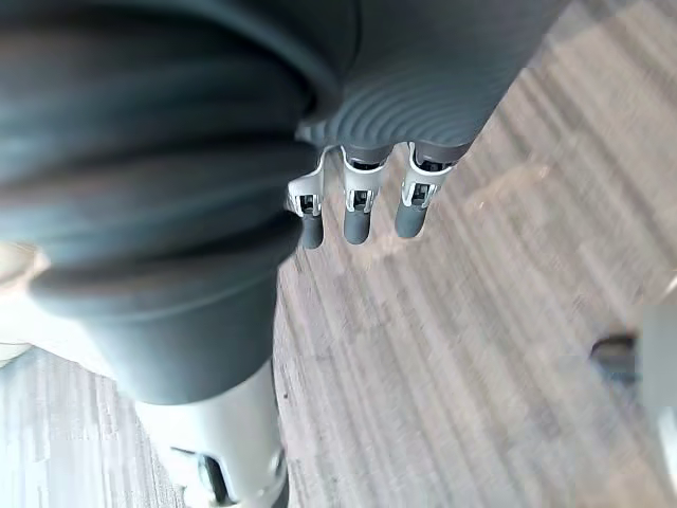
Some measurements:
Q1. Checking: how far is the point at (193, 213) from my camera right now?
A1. 0.041 m

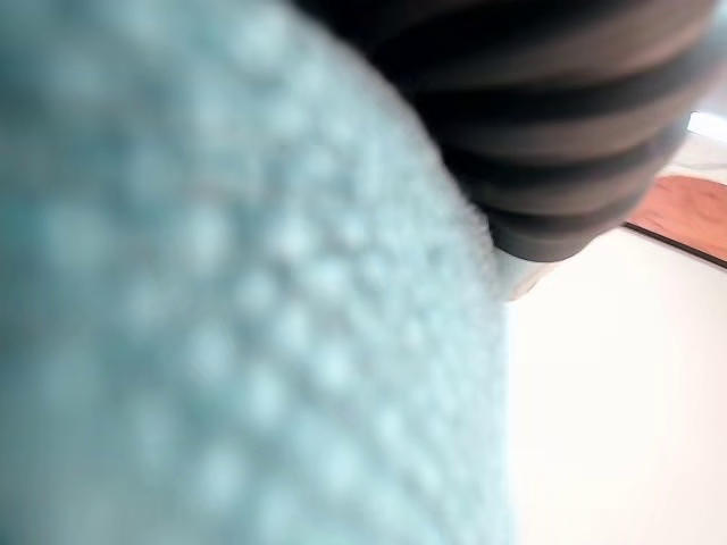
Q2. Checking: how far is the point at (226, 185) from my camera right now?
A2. 0.072 m

